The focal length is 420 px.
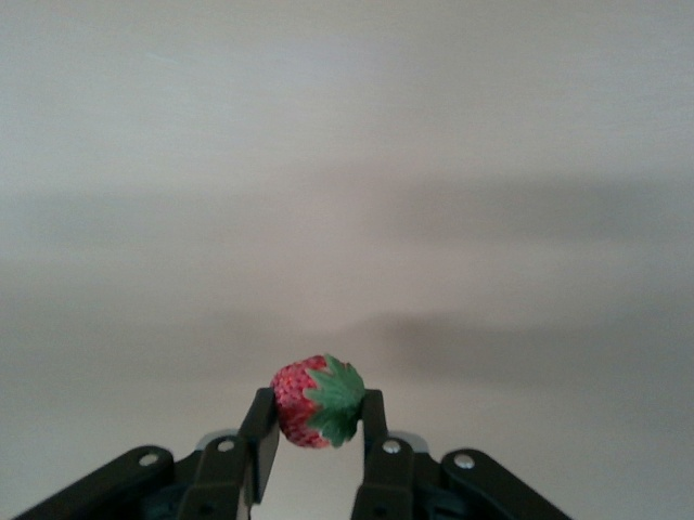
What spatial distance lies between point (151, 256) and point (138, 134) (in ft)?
0.221

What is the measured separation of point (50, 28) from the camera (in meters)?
0.213

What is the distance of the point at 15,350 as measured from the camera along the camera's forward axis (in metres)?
0.271

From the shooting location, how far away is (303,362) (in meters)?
0.158

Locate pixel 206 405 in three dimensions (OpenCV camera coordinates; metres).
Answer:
(-0.091, 0.092, 0.266)

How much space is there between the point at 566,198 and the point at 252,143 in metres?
0.162

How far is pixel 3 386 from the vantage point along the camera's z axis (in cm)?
28.0

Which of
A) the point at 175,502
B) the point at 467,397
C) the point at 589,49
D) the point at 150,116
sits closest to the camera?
the point at 175,502

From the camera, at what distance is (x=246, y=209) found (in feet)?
0.748

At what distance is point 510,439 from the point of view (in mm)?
248

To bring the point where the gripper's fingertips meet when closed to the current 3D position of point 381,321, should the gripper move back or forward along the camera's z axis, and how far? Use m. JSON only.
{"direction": "forward", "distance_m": 0.073}

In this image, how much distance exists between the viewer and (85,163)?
231mm

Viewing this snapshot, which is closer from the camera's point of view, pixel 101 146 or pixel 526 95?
pixel 526 95

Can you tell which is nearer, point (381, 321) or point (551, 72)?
point (551, 72)

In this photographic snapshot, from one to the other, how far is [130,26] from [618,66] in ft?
0.773

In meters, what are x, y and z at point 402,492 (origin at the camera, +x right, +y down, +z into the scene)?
(0.012, 0.051, 0.093)

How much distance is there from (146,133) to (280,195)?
0.079m

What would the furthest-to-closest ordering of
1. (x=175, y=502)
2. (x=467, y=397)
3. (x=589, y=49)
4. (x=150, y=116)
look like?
(x=467, y=397) → (x=150, y=116) → (x=589, y=49) → (x=175, y=502)

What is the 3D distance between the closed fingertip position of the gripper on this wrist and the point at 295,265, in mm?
92

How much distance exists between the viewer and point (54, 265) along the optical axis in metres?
0.251

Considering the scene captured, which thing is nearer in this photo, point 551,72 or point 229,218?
point 551,72

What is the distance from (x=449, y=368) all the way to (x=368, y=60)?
0.170m

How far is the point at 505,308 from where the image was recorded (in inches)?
8.93

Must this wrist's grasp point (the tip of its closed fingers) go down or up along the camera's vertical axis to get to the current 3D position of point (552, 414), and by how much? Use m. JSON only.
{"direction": "down", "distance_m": 0.029}

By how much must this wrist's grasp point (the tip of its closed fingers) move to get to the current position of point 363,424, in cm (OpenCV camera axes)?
(1.5, -0.8, -3.2)

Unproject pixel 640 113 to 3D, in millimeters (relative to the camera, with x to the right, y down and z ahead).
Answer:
(136, -69, 194)

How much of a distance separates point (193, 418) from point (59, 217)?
0.147 metres
